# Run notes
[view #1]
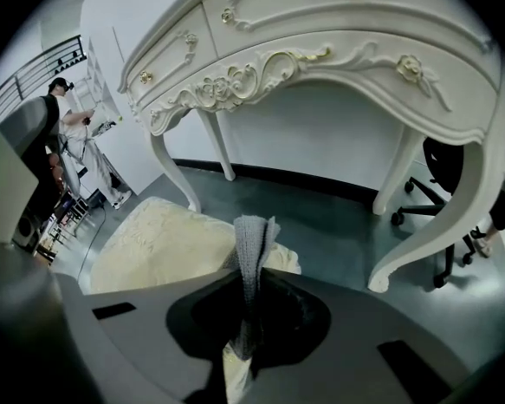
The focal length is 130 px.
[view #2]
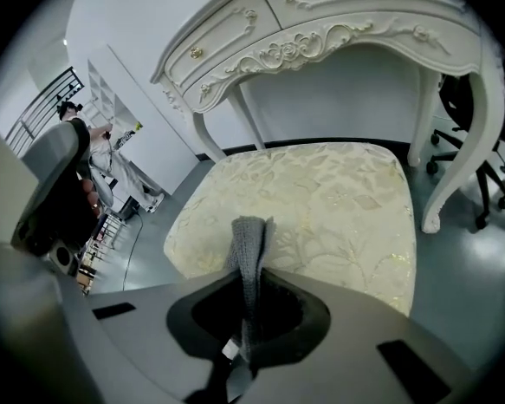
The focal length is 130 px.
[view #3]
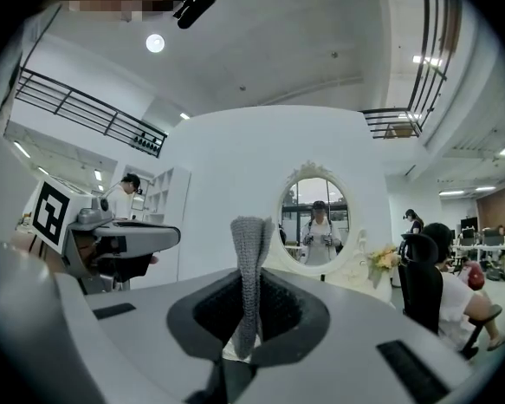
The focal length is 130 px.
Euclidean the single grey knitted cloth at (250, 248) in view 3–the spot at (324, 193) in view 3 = 34.8 inches
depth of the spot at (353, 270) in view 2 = 3.2 inches
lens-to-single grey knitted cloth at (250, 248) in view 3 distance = 3.9 inches
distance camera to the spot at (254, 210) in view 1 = 29.8 inches
